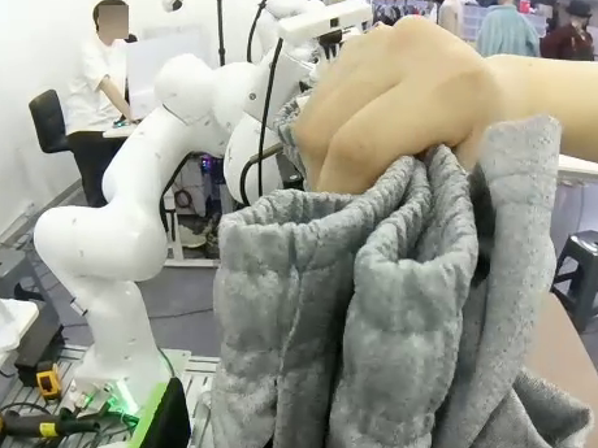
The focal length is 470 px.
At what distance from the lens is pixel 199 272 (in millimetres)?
2635

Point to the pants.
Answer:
(371, 364)

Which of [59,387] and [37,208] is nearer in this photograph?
[59,387]

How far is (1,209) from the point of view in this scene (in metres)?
2.74

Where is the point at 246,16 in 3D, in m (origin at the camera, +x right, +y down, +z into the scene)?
(-0.442, -1.714, 3.603)

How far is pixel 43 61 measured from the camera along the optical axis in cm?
308.9

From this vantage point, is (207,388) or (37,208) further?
(37,208)

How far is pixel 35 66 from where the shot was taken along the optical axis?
299.8cm

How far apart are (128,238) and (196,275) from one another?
2009 millimetres

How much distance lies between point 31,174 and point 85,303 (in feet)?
9.51

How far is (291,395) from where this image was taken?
104 mm

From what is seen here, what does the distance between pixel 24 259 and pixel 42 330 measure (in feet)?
4.33

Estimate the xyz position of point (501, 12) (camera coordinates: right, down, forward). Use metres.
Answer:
(1.548, -1.689, 3.190)

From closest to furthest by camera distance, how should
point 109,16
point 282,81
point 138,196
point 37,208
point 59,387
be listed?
point 282,81 → point 138,196 → point 59,387 → point 109,16 → point 37,208

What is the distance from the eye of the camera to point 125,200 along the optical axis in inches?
25.99

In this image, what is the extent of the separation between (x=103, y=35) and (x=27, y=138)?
115.5 centimetres

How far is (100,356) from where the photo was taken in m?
0.77

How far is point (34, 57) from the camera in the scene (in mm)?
2974
